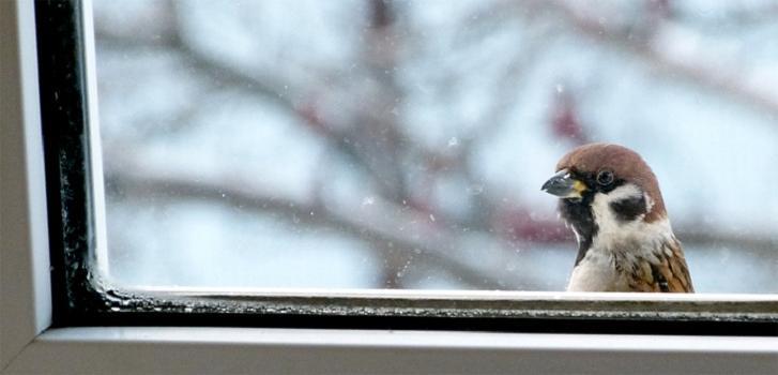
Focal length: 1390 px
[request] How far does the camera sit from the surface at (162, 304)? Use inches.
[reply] 12.7 inches.
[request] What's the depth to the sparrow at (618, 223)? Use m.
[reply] Estimated at 0.382 meters.
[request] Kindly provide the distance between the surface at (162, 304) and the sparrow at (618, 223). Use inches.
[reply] They're about 5.2 inches apart.
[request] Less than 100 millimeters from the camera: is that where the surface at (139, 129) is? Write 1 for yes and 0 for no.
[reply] 0
